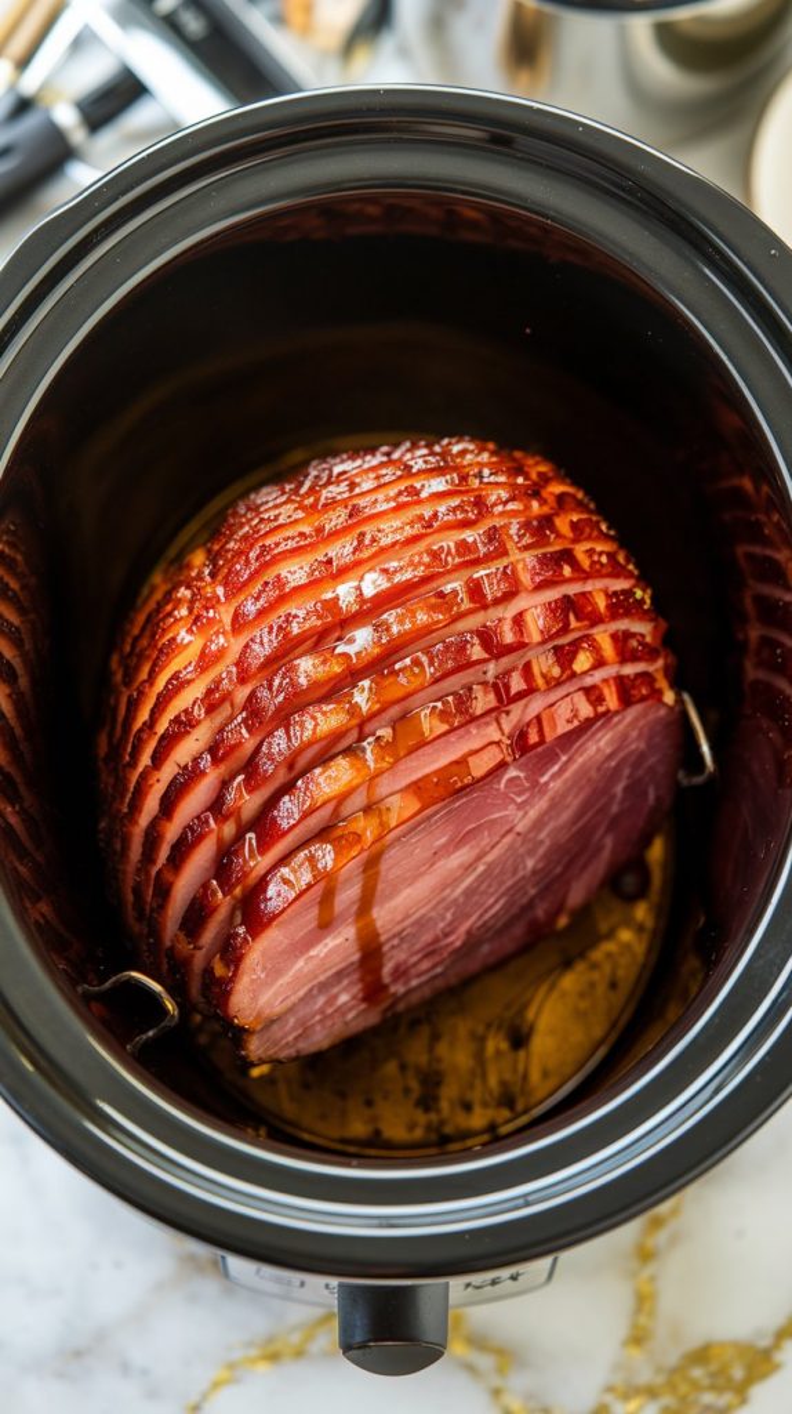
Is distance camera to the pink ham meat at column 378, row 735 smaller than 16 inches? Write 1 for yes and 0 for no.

0

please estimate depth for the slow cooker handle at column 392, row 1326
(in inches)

26.6

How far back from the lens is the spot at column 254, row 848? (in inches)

29.6

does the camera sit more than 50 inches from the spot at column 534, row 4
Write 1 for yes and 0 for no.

0

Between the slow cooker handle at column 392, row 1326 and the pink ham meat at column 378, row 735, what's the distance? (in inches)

8.2

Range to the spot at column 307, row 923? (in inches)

30.0

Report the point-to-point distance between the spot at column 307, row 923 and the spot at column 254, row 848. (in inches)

1.4

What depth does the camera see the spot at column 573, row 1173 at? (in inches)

26.3

